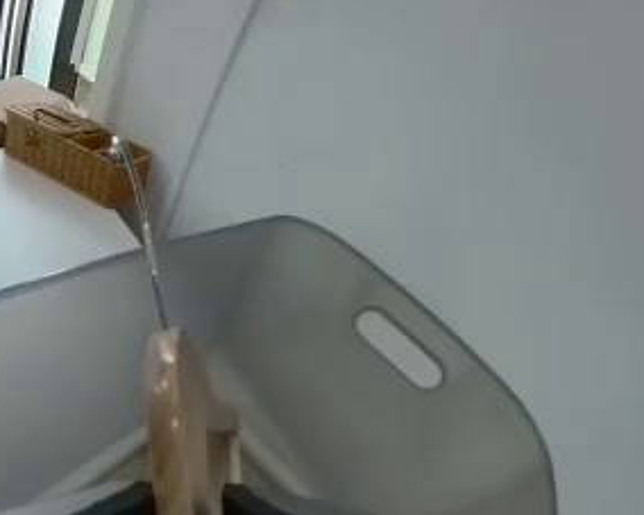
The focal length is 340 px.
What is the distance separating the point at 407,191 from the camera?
442 mm

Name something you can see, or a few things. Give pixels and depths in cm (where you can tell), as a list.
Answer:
- pale wooden hanger [171,418]
- open grey container [416,395]: 28.0 cm

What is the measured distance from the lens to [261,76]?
1.648 feet

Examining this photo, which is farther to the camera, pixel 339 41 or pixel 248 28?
pixel 248 28

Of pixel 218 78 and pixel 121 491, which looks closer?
pixel 121 491

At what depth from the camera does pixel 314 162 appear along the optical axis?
0.489 meters

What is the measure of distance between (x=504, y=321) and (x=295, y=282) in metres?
0.271

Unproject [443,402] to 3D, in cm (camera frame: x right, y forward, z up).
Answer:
(10.3, 27.3, -11.1)

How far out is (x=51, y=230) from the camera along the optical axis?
16.48 inches

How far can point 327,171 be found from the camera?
0.483 m

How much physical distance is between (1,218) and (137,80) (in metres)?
0.403

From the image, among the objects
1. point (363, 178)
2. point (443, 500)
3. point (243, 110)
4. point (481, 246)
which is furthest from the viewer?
point (243, 110)

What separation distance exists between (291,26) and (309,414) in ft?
1.650

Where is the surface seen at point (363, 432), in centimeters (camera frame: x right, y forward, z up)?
(4.5, 29.6, -15.3)

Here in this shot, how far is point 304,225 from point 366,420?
0.177m

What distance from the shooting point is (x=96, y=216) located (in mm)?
506

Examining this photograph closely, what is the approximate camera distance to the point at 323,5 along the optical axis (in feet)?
1.457

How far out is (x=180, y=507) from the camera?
80mm
